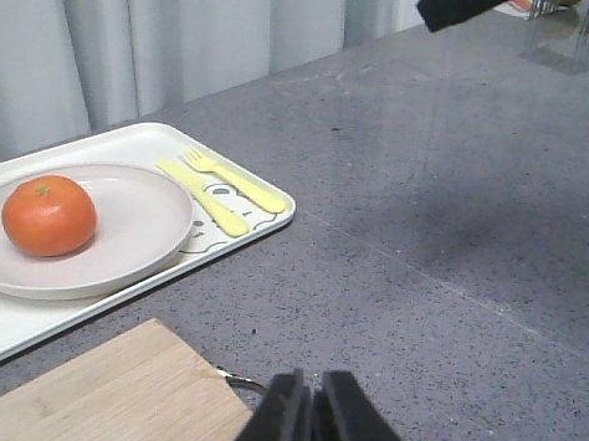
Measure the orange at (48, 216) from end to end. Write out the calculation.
True size: about 6.5 cm
Edge pixels: (36, 178), (61, 253)
Size in pixels = sqrt((61 - 36)^2 + (253 - 178)^2) = 79 px
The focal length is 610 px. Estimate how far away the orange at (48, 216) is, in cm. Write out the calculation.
Depth = focal length * true size / size in pixels = 610 * 6.5 / 79 = 50.2 cm
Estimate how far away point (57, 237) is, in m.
0.493
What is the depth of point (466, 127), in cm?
78.1
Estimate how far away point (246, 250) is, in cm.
54.9
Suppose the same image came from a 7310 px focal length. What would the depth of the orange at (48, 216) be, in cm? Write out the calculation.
Depth = focal length * true size / size in pixels = 7310 * 6.5 / 79 = 601.5 cm
